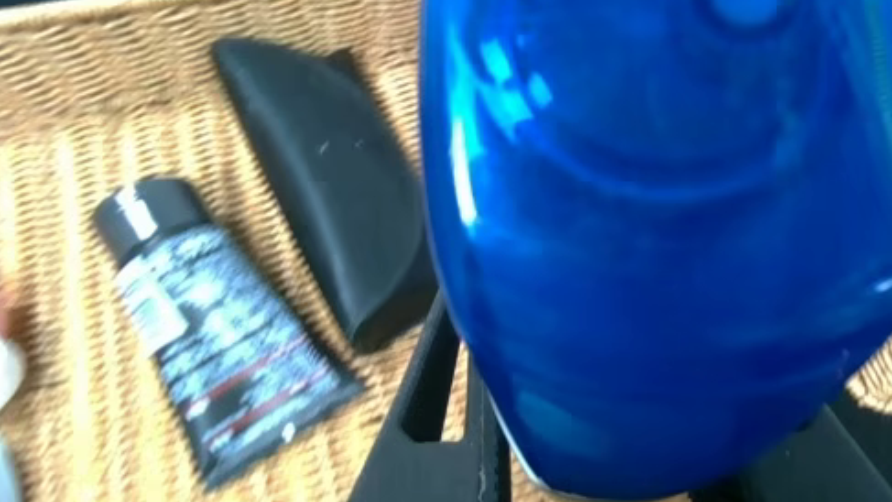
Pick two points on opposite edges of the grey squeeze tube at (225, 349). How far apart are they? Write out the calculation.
Actual span ≈ 13.4 cm
Edge pixels: (115, 191), (290, 442)
Span in the image = √((290 − 115)² + (442 − 191)²) = 306 px
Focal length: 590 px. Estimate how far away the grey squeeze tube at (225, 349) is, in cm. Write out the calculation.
Depth = focal length × actual span ÷ span in the image = 590 × 13.4 ÷ 306 = 25.8 cm
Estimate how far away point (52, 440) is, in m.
0.26
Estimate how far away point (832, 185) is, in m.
0.05
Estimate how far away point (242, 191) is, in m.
0.31
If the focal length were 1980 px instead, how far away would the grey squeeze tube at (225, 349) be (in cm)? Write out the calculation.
Depth = focal length × actual span ÷ span in the image = 1980 × 13.4 ÷ 306 = 86.7 cm
